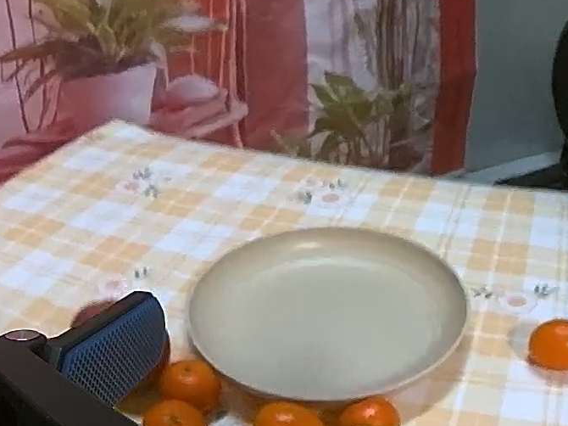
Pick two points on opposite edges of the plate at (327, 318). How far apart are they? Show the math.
True size ≈ 19.5 cm
Opposite edges: (187, 309), (468, 322)
Size in pixels = √((468 − 187)² + (322 − 309)²) = 281 px
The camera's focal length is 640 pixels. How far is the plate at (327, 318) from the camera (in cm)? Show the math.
Distance = focal length × true size ÷ size in pixels = 640 × 19.5 ÷ 281 = 44.4 cm
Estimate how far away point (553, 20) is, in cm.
170.8
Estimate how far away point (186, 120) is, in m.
0.92
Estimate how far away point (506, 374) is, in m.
0.39
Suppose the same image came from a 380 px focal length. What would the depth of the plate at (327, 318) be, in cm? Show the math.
Distance = focal length × true size ÷ size in pixels = 380 × 19.5 ÷ 281 = 26.4 cm
